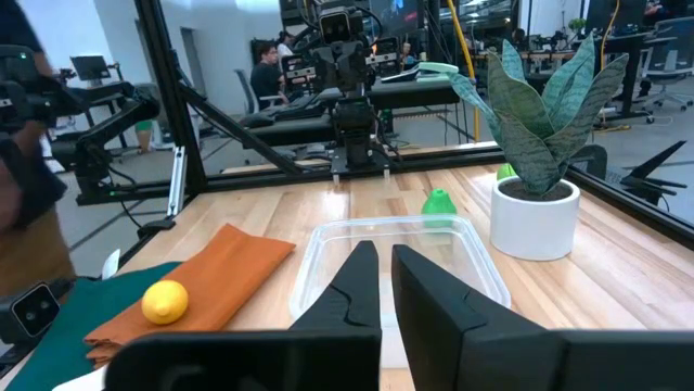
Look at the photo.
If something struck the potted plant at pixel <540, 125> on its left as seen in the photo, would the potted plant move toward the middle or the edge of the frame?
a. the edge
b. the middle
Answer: a
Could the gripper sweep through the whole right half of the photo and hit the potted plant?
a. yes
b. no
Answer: a
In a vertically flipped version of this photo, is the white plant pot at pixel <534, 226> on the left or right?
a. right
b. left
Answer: a
